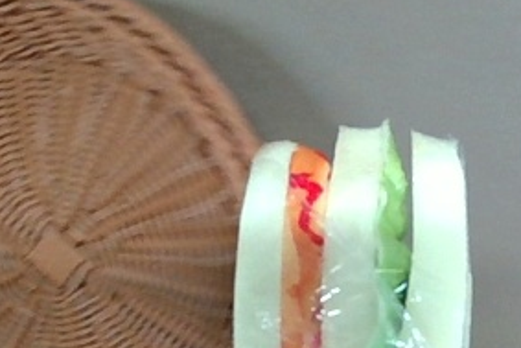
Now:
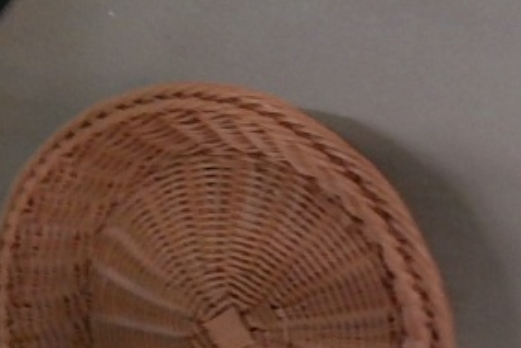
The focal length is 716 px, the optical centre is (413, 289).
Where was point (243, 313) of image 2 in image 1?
[64, 230]
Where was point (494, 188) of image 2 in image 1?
[284, 20]
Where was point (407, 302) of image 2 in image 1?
[213, 143]
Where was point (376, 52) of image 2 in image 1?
out of view
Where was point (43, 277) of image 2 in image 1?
out of view
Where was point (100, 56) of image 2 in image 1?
out of view
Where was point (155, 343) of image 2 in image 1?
out of view
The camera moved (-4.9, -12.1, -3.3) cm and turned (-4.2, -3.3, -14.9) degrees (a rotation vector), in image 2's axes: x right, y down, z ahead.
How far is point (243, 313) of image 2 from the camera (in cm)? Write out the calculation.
Match in image 1: (64, 230)
Lens distortion: small
Without the rotation = (64, 230) rotated by (4.2, 3.3, 14.9) degrees = (142, 98)
Shift in y = 98 - 313 = -215 px
Pixels from centre = 98 - 289 = -191 px
Depth = (focal length * move down - pixels from centre * move ahead) / shift = (716 * (-12.1) - (-191) * (-3.3)) / (-215) = (-8663.6 - 630.3) / (-215) = -9293.9 / (-215) = 43.2 cm
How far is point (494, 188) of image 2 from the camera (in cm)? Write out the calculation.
Match in image 1: (284, 20)
Lens distortion: small
Without the rotation = (284, 20) rotated by (4.2, 3.3, 14.9) degrees = (404, -59)
Shift in y = -59 - 188 = -247 px
Pixels from centre = -59 - 289 = -348 px
Depth = (focal length * move down - pixels from centre * move ahead) / shift = (716 * (-12.1) - (-348) * (-3.3)) / (-247) = (-8663.6 - 1148.4) / (-247) = -9812 / (-247) = 39.7 cm
